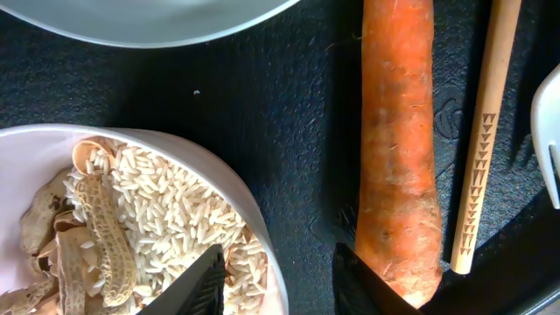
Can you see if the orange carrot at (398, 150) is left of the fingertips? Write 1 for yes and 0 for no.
0
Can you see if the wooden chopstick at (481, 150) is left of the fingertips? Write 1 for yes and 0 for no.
0
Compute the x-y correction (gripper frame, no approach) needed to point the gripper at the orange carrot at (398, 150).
right: 40 mm, up: 33 mm
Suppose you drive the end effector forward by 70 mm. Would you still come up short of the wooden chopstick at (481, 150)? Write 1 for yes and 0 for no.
0
